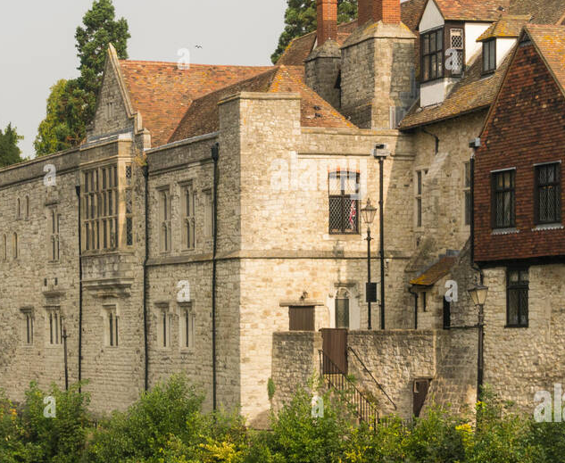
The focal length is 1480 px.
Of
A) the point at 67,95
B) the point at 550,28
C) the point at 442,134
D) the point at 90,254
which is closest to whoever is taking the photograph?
the point at 550,28

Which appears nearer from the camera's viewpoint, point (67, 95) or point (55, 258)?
point (55, 258)

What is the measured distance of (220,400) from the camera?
3856cm

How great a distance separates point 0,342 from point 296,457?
2344cm

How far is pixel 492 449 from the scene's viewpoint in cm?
2845

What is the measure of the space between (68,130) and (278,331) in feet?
102

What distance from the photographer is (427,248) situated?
126ft

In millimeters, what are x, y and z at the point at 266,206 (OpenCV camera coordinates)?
(-410, -641, 37986)

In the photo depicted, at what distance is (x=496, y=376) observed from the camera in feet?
107

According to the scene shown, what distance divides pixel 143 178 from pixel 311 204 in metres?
6.98

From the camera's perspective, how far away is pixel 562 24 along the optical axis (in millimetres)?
35395

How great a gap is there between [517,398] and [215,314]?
1001 centimetres

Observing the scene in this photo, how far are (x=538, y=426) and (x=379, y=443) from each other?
4.70m

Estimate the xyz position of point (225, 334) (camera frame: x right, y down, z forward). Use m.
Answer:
(-1.48, 2.69, 38.51)

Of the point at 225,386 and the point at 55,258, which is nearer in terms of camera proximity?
the point at 225,386

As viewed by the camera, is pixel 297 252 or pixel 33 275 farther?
pixel 33 275

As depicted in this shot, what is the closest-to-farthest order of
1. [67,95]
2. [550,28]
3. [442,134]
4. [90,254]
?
[550,28], [442,134], [90,254], [67,95]

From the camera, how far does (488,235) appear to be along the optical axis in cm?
3278

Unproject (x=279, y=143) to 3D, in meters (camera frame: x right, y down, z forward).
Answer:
(-0.07, -2.27, 38.12)

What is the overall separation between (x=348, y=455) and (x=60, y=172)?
1973 cm

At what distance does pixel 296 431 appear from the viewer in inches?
1332

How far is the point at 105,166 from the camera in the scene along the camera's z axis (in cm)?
4488

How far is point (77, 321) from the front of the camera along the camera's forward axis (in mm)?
47390
